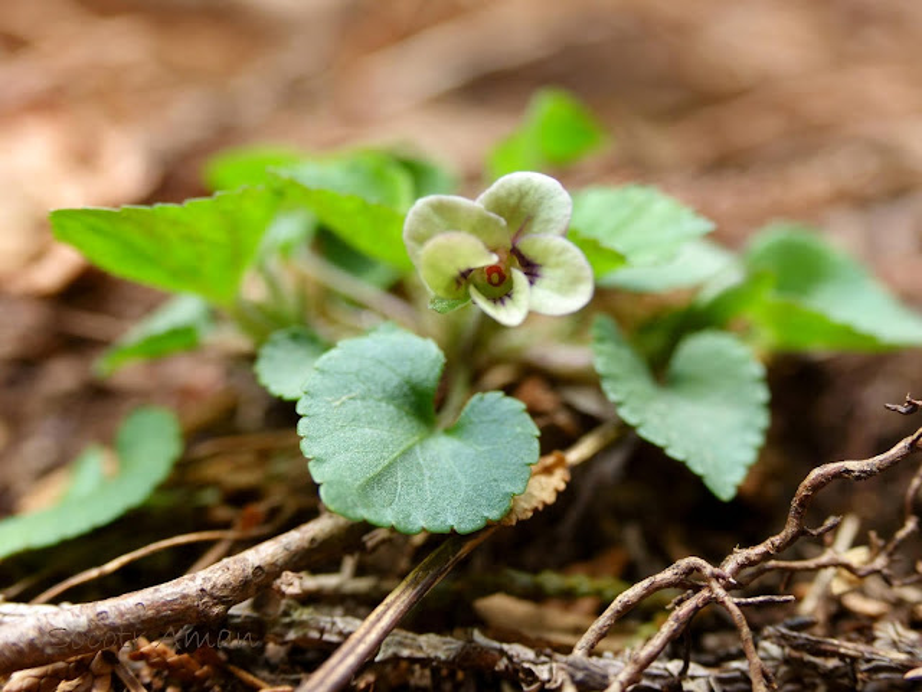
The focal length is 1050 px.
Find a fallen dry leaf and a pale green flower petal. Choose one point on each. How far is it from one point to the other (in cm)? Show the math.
Fallen dry leaf: pixel (539, 488), depth ≈ 11.3 cm
Pale green flower petal: pixel (451, 219), depth ≈ 10.7 cm
Difference in the image plane ≈ 3.0 cm
Depth difference = 11.3 - 10.7 = 0.6 cm
Total distance = √(difference in the image plane² + depth difference²) = √(3.0² + 0.6²) = 3.1 cm
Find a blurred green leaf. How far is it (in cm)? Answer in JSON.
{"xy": [175, 240], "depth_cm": 12.5}
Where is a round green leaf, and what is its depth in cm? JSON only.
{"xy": [408, 443], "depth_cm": 10.8}
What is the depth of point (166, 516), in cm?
13.1
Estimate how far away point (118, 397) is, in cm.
16.7
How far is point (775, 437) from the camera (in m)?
0.151
